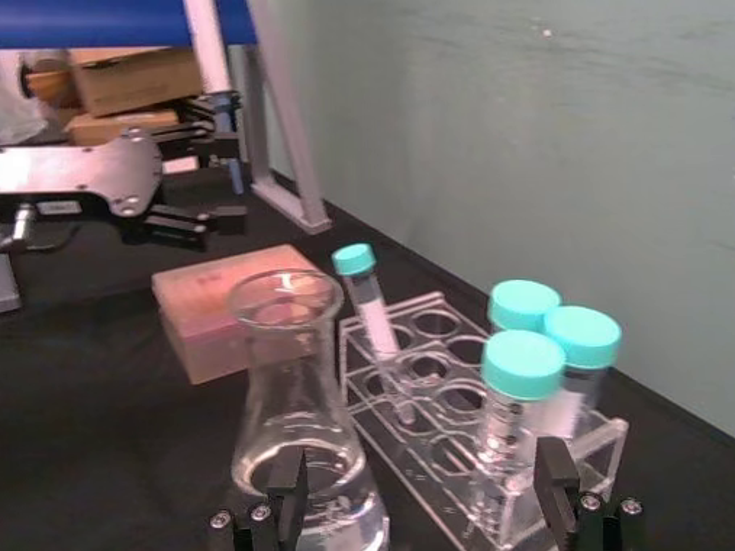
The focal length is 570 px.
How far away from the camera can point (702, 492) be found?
0.33 meters

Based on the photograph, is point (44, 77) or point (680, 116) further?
point (44, 77)

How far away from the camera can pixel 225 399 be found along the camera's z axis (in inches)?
15.91

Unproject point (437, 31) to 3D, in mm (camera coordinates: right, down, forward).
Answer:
(126, -441, 1012)

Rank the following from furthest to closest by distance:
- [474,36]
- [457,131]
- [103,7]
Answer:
1. [457,131]
2. [474,36]
3. [103,7]

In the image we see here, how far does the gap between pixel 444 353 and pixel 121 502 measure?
20.6 cm

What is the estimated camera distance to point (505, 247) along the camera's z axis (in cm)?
102.2

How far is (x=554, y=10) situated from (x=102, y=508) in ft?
2.67

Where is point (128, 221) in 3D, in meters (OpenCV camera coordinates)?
(-0.141, -0.033, 0.345)

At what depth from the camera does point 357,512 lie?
0.26 metres

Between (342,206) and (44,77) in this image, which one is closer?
(342,206)

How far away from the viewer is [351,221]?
2.260ft

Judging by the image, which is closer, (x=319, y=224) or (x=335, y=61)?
(x=319, y=224)

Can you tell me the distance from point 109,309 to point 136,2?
0.28m

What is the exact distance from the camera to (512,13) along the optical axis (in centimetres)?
86.4

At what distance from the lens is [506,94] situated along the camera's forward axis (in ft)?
3.01

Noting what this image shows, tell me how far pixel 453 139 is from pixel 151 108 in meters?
1.15

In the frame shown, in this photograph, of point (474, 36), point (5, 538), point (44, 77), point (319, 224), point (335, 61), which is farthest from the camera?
point (44, 77)

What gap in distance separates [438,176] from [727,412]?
63.7 centimetres

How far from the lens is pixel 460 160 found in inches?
41.53

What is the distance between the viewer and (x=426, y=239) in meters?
1.22

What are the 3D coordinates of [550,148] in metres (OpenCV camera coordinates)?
(0.286, -0.199, 0.873)

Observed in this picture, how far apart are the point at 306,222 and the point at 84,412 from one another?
12.95 inches
